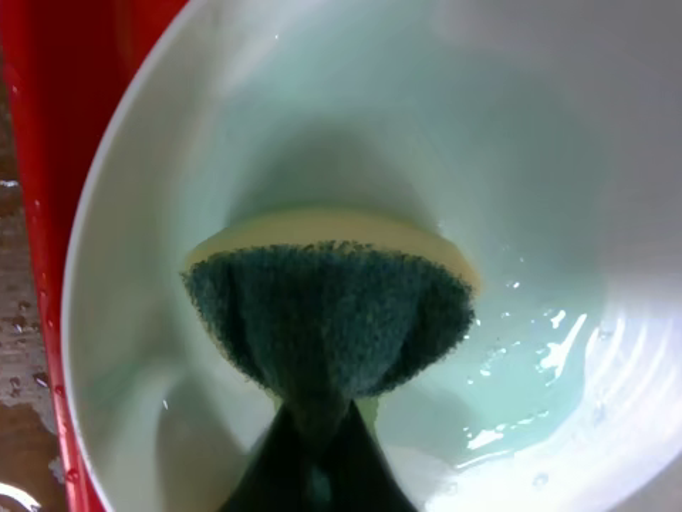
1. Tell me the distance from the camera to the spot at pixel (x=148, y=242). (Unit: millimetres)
95
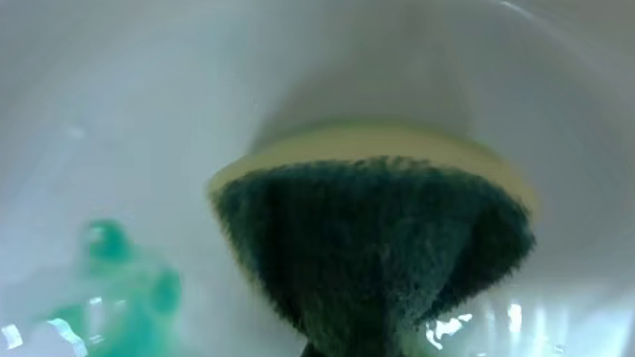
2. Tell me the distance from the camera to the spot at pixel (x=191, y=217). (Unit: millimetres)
93
